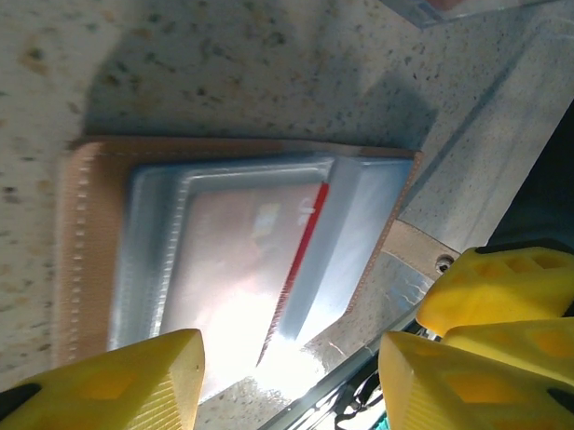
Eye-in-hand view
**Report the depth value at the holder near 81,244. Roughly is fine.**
Estimated at 8 centimeters.

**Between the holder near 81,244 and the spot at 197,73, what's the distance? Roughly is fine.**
Best guess: 5 centimeters.

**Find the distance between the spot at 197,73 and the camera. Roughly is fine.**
Close to 8 centimeters.

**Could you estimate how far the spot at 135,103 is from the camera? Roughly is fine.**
Roughly 7 centimeters.

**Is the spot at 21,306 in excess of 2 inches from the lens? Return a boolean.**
true

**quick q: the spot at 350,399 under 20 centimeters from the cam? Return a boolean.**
false

